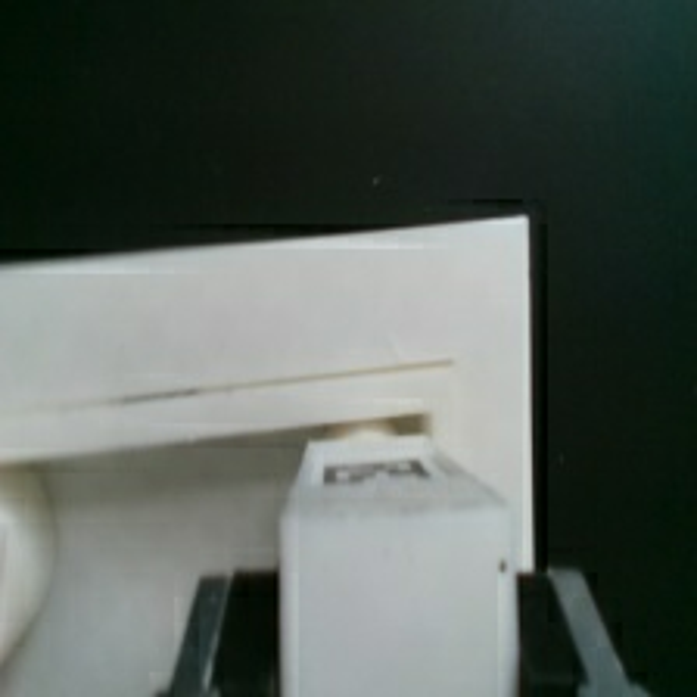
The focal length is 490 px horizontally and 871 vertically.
How far is the surface at <626, 499> located from the surface at <458, 312>? Answer in m. Return JSON. Answer: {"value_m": 0.080}
camera to the surface at <194, 508> distance pls
Answer in m. Return JSON. Answer: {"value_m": 0.161}
Tell me if the surface at <626, 499> is beyond 0.3 m from the camera. Return JSON. Answer: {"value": false}
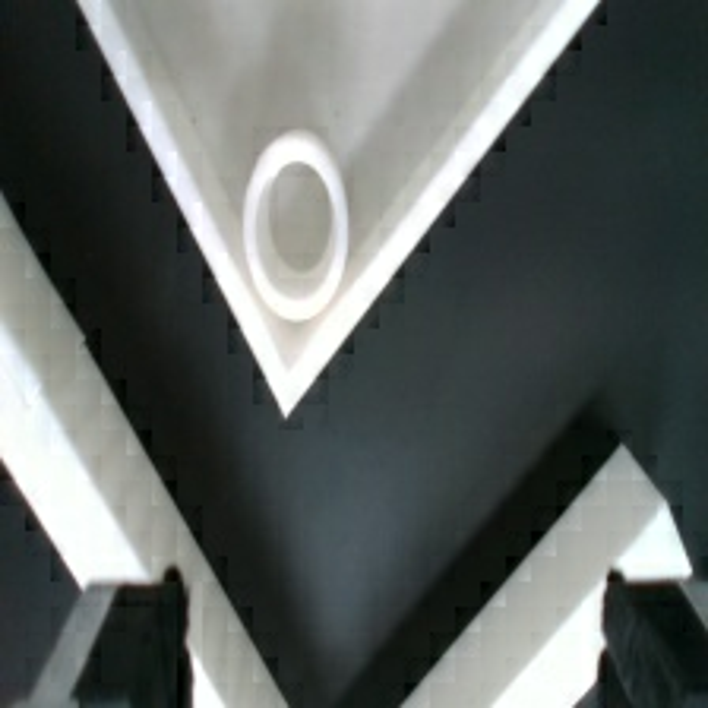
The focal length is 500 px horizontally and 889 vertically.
How far is the surface at <548, 346> located from the corner socket located at <295, 222>? Answer in m. Return JSON. Answer: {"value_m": 0.094}
camera to the corner socket located at <295, 222> distance pls
Answer in m. Return JSON. Answer: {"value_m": 0.159}
Tell me if the surface at <320, 96> is beyond 0.08 m from the camera. Return JSON. Answer: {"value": true}
